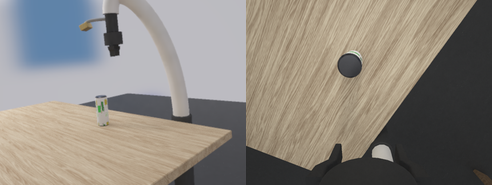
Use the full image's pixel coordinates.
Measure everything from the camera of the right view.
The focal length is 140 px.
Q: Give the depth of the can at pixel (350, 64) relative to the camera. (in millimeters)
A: approximately 290 millimeters
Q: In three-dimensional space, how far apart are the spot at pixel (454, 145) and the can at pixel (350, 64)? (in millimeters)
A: approximately 1813 millimeters
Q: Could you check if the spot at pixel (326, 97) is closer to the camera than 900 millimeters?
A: yes
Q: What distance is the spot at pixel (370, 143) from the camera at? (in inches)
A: approximately 20.7 inches
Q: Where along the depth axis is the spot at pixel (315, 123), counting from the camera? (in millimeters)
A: approximately 487 millimeters
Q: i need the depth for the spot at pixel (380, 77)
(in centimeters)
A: approximately 44.0 centimeters
